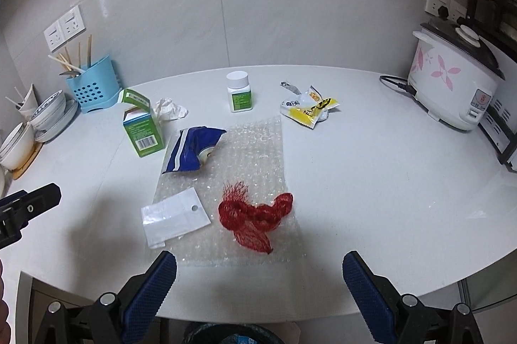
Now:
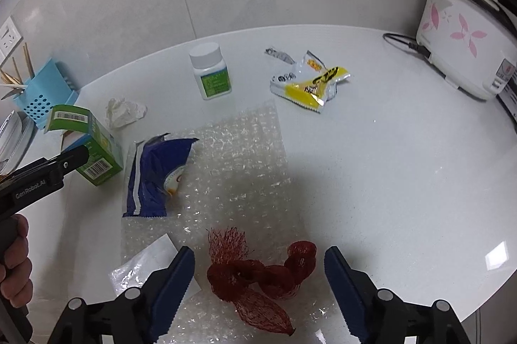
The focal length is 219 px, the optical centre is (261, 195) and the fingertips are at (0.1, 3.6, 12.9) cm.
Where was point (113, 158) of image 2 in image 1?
[160, 137]
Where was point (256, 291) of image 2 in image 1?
[250, 226]
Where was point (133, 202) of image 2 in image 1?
[174, 163]
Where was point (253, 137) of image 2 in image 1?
[263, 137]
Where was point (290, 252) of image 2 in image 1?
[276, 200]
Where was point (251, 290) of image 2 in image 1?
[246, 224]
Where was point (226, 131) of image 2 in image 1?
[244, 131]
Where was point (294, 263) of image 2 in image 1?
[278, 207]
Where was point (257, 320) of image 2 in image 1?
[247, 244]
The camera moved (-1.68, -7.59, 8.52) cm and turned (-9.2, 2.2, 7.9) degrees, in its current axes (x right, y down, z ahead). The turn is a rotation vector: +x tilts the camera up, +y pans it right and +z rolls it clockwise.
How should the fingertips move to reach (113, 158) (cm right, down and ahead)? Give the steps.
Same point in image 1: (160, 137)
Lens distortion: large, but it mostly cancels out here
Corrected for the turn = (160, 137) rotated by (9.2, -2.2, -7.9) degrees = (134, 112)
Shift in y = 112 - 158 = -46 px
Pixels from centre = 112 - 195 = -83 px
Depth = (focal length * move down - pixels from centre * move ahead) / shift = (219 * (-7.59) - (-83) * 8.52) / (-46) = (-1662.21 - (-707.16)) / (-46) = -955.05 / (-46) = 20.8 cm
Right of the camera ≈ -17.1 cm
Down from the camera ≈ -4.3 cm
Offset = (right, down, depth) - fingertips = (-17.1, -4.3, 20.8) - (0.1, 3.6, 12.9) = (-17.2, -7.9, 7.9) cm
If I closed now, would that point be between the fingertips? no
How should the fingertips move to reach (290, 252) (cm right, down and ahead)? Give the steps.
Same point in image 1: (276, 200)
Lens distortion: small
Corrected for the turn = (276, 200) rotated by (9.2, -2.2, -7.9) degrees = (266, 163)
Shift in y = 163 - 252 = -89 px
Pixels from centre = 163 - 195 = -32 px
Depth = (focal length * move down - pixels from centre * move ahead) / shift = (219 * (-7.59) - (-32) * 8.52) / (-89) = (-1662.21 - (-272.64)) / (-89) = -1389.57 / (-89) = 15.6 cm
Right of the camera = (x - centre x) * depth / focal length = (290 - 261) * 15.6 / 219 = 2.1 cm
Down from the camera = (y - centre y) * depth / focal length = (252 - 195) * 15.6 / 219 = 4.1 cm
Offset = (right, down, depth) - fingertips = (2.1, 4.1, 15.6) - (0.1, 3.6, 12.9) = (2.0, 0.5, 2.7) cm
If I closed now, would that point be between the fingertips? no
